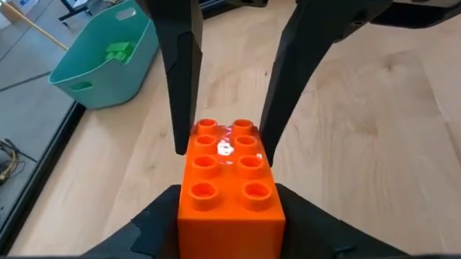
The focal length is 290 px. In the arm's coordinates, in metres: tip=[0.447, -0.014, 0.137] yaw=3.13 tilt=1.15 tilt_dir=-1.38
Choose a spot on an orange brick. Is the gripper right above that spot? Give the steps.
Orange brick: pixel (223, 229)
Going straight down, the gripper lands at: (226, 202)
Gap right in the picture: about 0.005 m
Gap up in the picture: about -0.021 m
Picture right, in the arm's axes = (cos(yaw), sin(yaw)) = (cos(3.13), sin(3.13)) = (-1.000, 0.012)
Picture up, in the arm's axes = (-sin(yaw), cos(yaw)) = (-0.012, -1.000)
Move = gap right * picture right + gap up * picture up = 0.005 * (-1.000, 0.012) + (-0.021) * (-0.012, -1.000) = (-0.005, 0.021) m
New position = tip + move = (0.447, -0.014) + (-0.005, 0.021) = (0.442, 0.007) m
Distance to move = sqrt((-0.005)^2 + 0.021^2) = 0.022 m
Lined up (within 0.02 m)? 0.022 >= 0.02, so no
